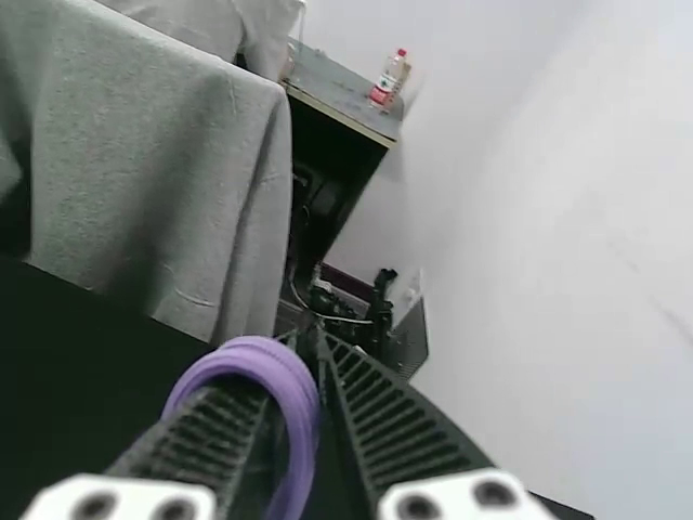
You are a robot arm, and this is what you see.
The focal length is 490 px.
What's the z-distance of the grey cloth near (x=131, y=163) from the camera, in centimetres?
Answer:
Approximately 64.0 cm
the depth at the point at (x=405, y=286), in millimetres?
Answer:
Approximately 1719 mm
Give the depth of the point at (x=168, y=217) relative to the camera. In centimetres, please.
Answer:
Approximately 70.4 cm
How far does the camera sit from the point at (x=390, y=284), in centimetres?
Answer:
Approximately 189.8 cm
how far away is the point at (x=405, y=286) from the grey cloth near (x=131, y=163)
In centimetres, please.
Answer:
Approximately 121.3 cm
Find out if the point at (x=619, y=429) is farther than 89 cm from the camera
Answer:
No
